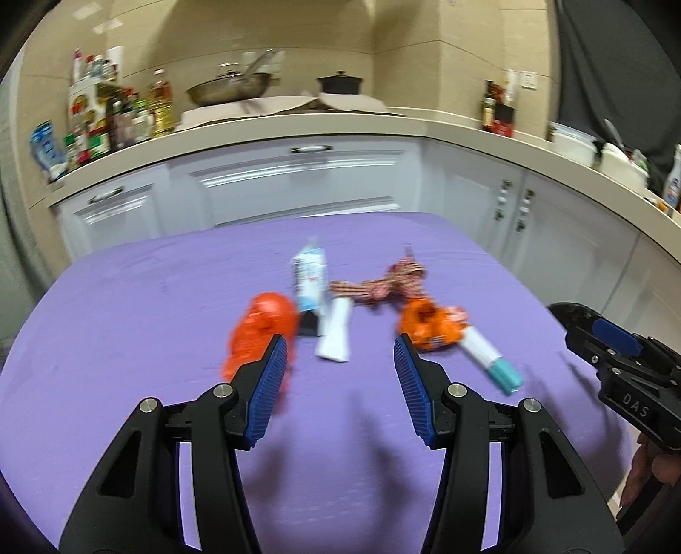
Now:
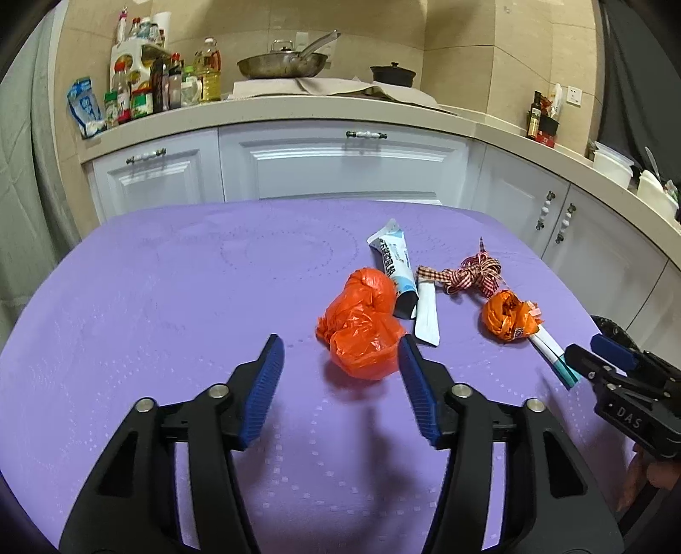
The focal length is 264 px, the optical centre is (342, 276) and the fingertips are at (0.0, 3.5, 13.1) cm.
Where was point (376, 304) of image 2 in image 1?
[272, 326]
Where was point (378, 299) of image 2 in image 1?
[275, 321]
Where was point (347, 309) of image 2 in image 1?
[244, 333]
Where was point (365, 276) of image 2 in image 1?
[262, 300]
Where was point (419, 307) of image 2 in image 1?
[328, 324]
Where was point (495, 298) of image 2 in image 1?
[409, 307]
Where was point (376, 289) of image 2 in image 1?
[271, 312]
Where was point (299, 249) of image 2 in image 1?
[228, 275]
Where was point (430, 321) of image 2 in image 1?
[337, 336]
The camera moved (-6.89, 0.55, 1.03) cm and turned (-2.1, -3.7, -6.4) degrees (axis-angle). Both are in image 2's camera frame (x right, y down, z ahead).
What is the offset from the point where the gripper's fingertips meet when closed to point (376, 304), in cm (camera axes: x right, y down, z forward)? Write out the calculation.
Same point in image 1: (272, 326)
Lens distortion: small
With the camera's turn undone = (272, 326) rotated by (2.1, 3.7, 6.4) degrees = (286, 308)
Parallax in x = 286 - 376 = -90 px
Pixels from centre = 286 - 342 = -56 px
Depth = (focal length * move right - pixels from centre * move ahead) / parallax = (264 * (-6.89) - (-56) * 1.03) / (-90) = (-1818.96 - (-57.68)) / (-90) = -1761.28 / (-90) = 19.6 cm
Right of the camera = (x - centre x) * depth / focal length = (376 - 342) * 19.6 / 264 = 2.5 cm
Down from the camera = (y - centre y) * depth / focal length = (304 - 276) * 19.6 / 264 = 2.1 cm
From the fingertips = (right, down, depth) - fingertips = (2.5, 2.1, 19.6) - (0.0, 3.5, 13.1) = (2.5, -1.4, 6.5) cm
Between the fingers? no
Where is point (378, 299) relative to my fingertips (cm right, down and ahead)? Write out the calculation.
Same point in image 1: (275, 321)
Lens distortion: small
With the camera's turn undone = (275, 321) rotated by (2.1, 3.7, 6.4) degrees = (289, 304)
Parallax in x = 289 - 378 = -89 px
Pixels from centre = 289 - 342 = -53 px
Depth = (focal length * move right - pixels from centre * move ahead) / parallax = (264 * (-6.89) - (-53) * 1.03) / (-89) = (-1818.96 - (-54.59)) / (-89) = -1764.37 / (-89) = 19.8 cm
Right of the camera = (x - centre x) * depth / focal length = (378 - 342) * 19.8 / 264 = 2.7 cm
Down from the camera = (y - centre y) * depth / focal length = (299 - 276) * 19.8 / 264 = 1.7 cm
From the fingertips = (right, down, depth) - fingertips = (2.7, 1.7, 19.8) - (0.0, 3.5, 13.1) = (2.7, -1.8, 6.7) cm
Between the fingers? no
